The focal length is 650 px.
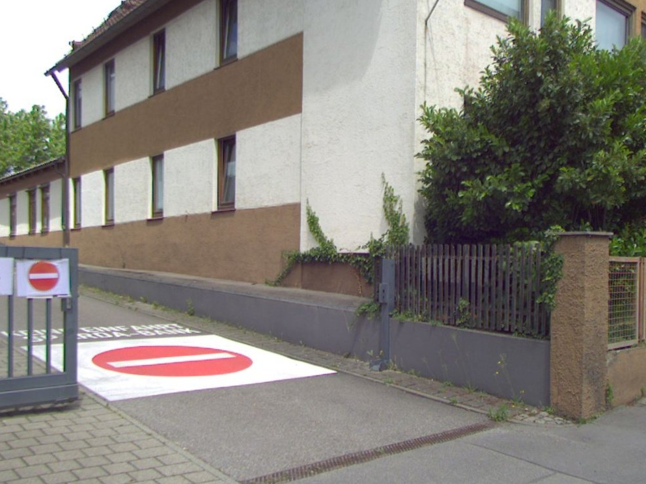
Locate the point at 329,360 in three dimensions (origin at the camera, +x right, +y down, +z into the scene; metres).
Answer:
(0.08, 1.49, 8.41)

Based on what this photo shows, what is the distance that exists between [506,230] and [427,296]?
1290 millimetres

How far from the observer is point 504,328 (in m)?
7.19

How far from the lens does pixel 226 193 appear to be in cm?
1427

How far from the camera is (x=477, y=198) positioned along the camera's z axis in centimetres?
756

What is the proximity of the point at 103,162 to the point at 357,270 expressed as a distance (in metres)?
10.5

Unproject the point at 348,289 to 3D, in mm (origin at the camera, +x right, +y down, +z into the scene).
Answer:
(407, 737, 10213)

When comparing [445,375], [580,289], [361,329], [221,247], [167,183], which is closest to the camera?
[580,289]

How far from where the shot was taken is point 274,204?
11.7 meters

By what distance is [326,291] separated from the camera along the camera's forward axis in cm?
1017

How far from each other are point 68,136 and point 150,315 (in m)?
10.3

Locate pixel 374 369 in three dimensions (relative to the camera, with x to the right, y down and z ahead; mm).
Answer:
(627, 1521, 7926)

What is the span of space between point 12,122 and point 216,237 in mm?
33988

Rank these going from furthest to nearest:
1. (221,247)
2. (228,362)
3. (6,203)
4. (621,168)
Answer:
(6,203) → (221,247) → (228,362) → (621,168)

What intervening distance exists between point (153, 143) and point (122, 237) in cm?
274

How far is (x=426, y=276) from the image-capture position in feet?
26.3

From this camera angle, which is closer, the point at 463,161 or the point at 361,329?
the point at 463,161

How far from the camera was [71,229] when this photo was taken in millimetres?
19758

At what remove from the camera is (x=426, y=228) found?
9216mm

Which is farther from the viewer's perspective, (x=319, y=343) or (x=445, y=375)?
(x=319, y=343)

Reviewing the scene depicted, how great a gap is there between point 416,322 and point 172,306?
6.40m

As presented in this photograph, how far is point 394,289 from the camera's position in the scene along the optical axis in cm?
824

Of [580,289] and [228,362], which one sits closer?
[580,289]
